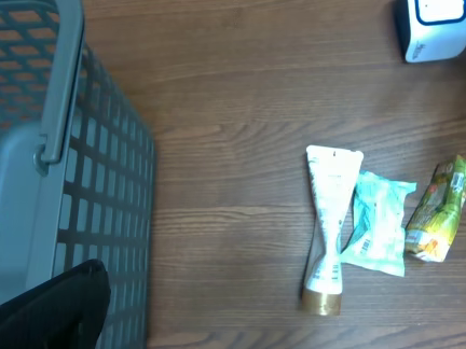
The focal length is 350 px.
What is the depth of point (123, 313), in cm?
35.6
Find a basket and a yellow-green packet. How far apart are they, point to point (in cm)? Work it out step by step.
Basket: at (49, 149), depth: about 22.4 cm
Yellow-green packet: at (434, 221), depth: about 42.3 cm
Offset in the image plane: about 34.3 cm
Depth offset = 42.3 - 22.4 = 19.9 cm
Straight-line distance = sqrt(offset in the image plane^2 + depth offset^2) = sqrt(34.3^2 + 19.9^2) = 39.7 cm
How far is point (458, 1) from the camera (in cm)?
48.6
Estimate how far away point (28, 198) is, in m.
0.493
